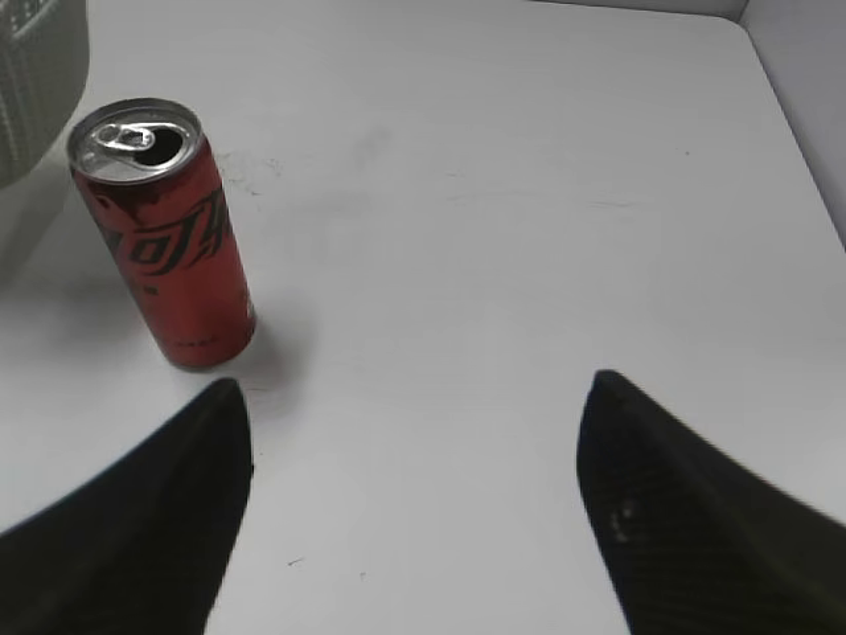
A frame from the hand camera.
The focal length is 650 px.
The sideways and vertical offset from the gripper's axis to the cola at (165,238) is 10.6 centimetres left and 2.1 centimetres down.
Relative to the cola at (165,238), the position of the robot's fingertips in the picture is lower.
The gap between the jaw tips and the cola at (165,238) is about 20.0 centimetres.
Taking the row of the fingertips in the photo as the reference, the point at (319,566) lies below it.
